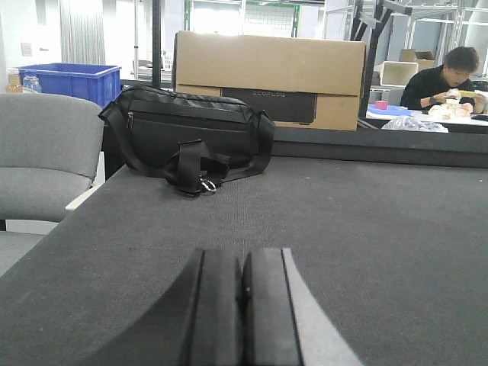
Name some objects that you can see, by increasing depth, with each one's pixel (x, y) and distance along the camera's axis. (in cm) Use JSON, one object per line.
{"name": "black sling bag", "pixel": [197, 143], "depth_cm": 68.2}
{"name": "large cardboard box", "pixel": [310, 83], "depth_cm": 90.6}
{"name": "gray chair", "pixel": [50, 145], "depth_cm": 112.9}
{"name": "blue plastic bin", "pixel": [100, 85], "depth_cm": 144.2}

